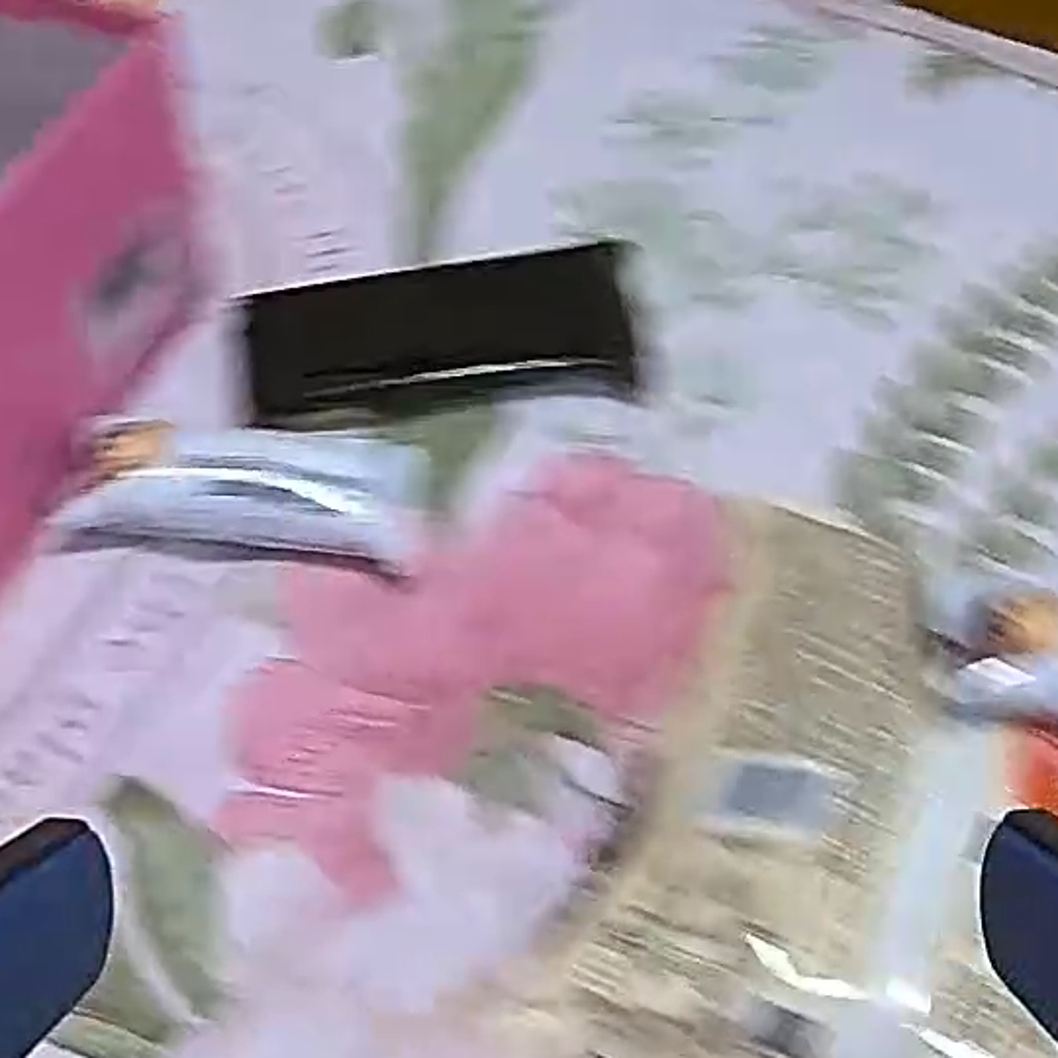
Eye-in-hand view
1. If a robot sorting these two by position mixed up its rule and ordered them right-to-left instead of left-to-right, which comes first, the small silver packet at <236, 500> or the black packet at <441, 334>?
The black packet.
2. Relative to the small silver packet at <236, 500>, is the camera's pointing error a rightward one?
Yes.
3. Is a small rightward camera yaw a good way to centre the large pale bag at <765, 814>?
Yes.
4. Suppose the wrist-camera picture is spun 180 degrees. Of the black packet at <441, 334> or the small silver packet at <236, 500>, which ends up closer to the image's top?
The small silver packet.
5. Suppose two copies of the large pale bag at <765, 814> slid sideways at the same speed in opposite directions. Which way, left or right, is the one that exits the photo last going?
Left.
6. Scanning the photo from top to bottom, do you reach the small silver packet at <236, 500> before the black packet at <441, 334>?
No.
